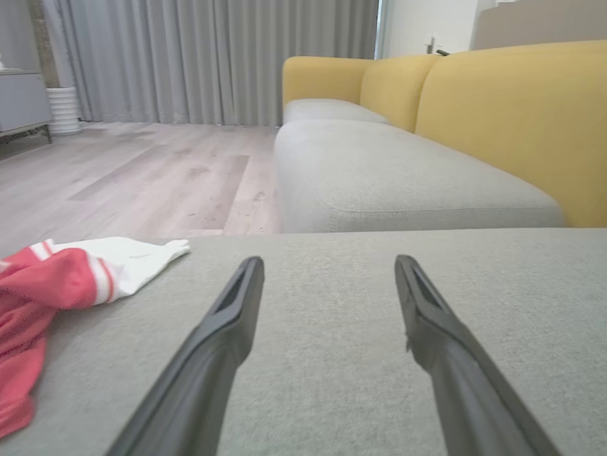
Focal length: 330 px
3D dist the surface at (112,94) to the yellow backrest at (577,123) (metres): 3.83
camera depth of the yellow backrest at (577,123) (metres): 0.69
dist the surface at (275,123) to the surface at (326,110) (metres): 1.74
estimated depth of the surface at (304,411) (metres): 0.18
range the surface at (304,411) to the surface at (248,49) (metres): 3.71
lens-to-surface at (111,13) distance (metres): 3.13
the surface at (248,49) or the surface at (326,110) in front: surface at (326,110)
